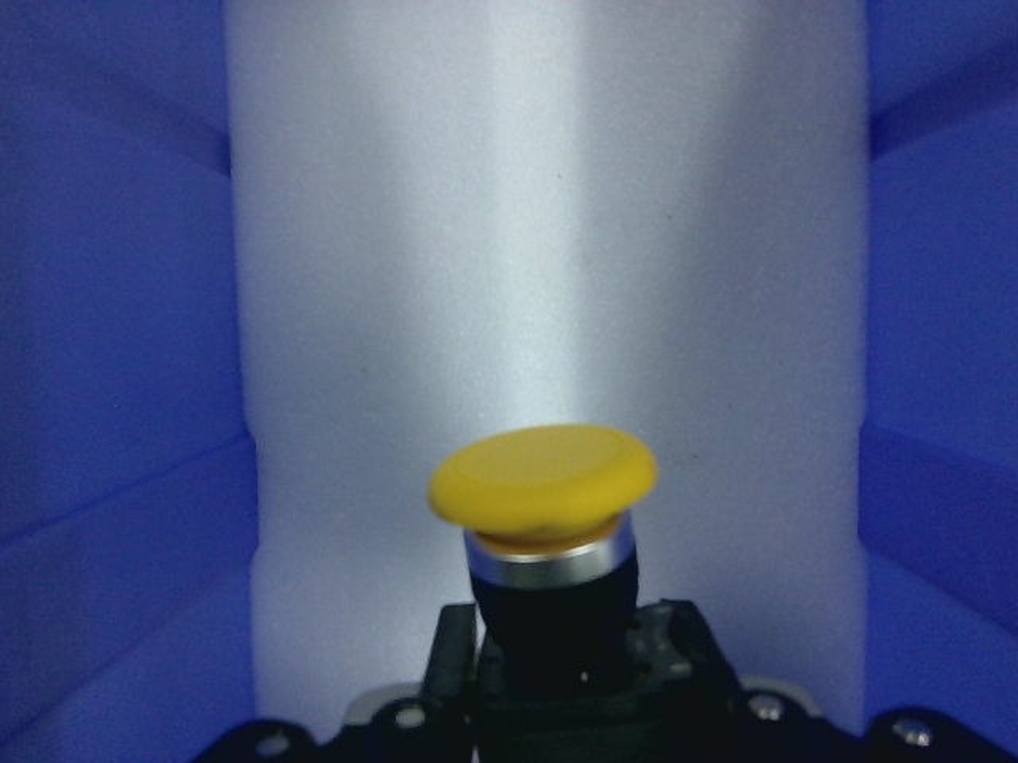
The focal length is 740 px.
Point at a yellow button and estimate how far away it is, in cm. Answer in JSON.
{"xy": [543, 484], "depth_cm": 13.0}
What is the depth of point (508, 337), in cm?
20.8
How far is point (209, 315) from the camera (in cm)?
19.2
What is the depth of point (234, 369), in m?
0.206
